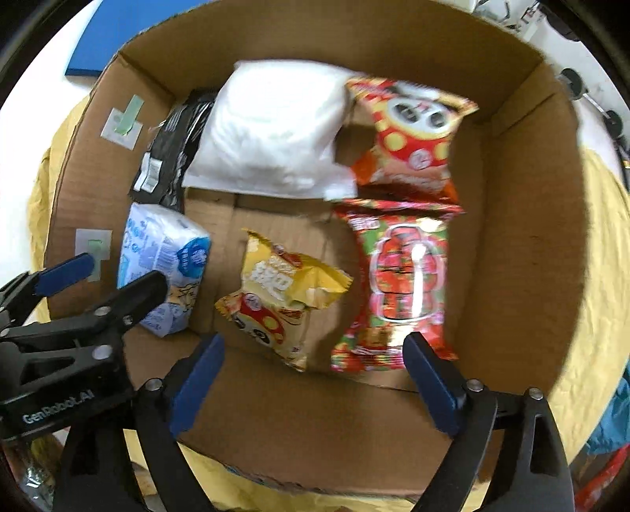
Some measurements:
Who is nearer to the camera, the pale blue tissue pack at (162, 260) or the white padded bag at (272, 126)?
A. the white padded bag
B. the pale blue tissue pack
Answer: A
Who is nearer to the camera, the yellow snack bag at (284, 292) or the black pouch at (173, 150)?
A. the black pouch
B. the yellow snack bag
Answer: B
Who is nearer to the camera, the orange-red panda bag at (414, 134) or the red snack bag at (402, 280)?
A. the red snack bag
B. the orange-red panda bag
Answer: B
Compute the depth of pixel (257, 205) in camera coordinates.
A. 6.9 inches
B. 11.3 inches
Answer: A
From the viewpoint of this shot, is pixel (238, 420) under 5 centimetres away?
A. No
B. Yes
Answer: A
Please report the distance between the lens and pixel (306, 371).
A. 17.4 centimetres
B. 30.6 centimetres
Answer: A
